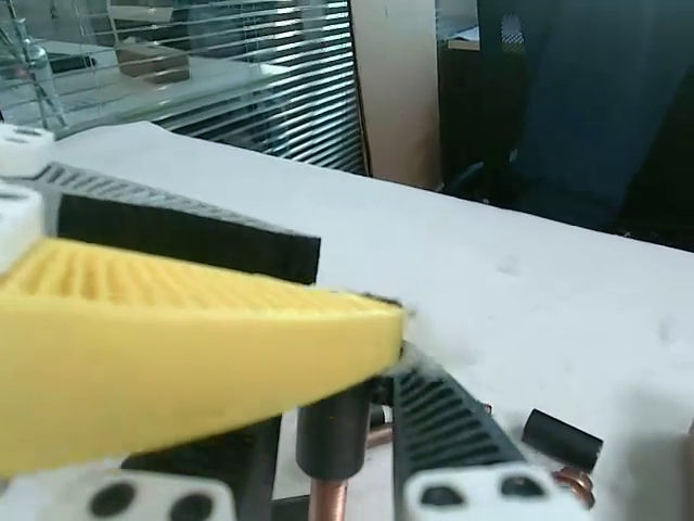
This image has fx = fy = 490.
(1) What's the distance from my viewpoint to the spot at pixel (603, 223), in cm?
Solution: 59.8 centimeters.
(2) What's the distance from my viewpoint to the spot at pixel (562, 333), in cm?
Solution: 32.2 centimeters.
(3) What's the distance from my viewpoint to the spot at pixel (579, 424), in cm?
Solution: 26.1 centimeters.
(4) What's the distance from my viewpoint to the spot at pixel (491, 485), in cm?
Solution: 7.6 centimeters.
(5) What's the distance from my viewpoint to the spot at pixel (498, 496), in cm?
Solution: 7.4 centimeters.
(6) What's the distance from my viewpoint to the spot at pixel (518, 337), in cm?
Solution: 31.9 centimeters.
